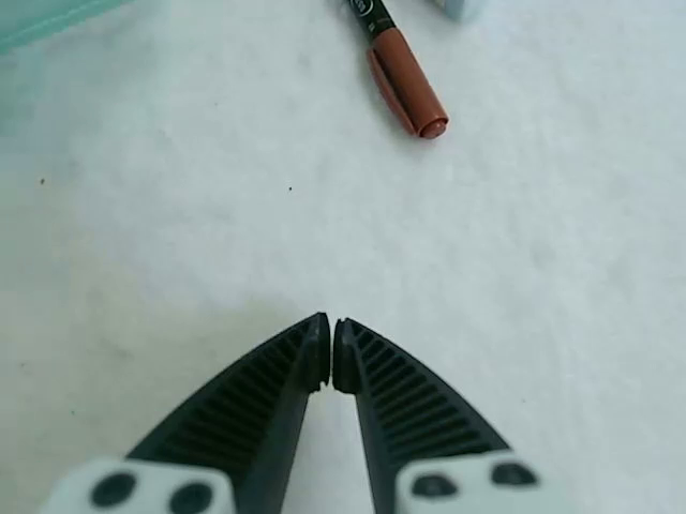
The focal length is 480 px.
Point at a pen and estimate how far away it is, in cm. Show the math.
Pixel: (399, 75)
Opposite edges: (374, 78), (414, 56)
Size in pixels = √((414 − 374)² + (78 − 56)²) = 46 px
Actual size ≈ 1.5 cm
Depth = focal length × actual size / size in pixels = 480 × 1.5 / 46 = 15.7 cm
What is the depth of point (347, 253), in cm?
16.1
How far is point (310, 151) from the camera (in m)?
0.169
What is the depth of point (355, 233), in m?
0.162
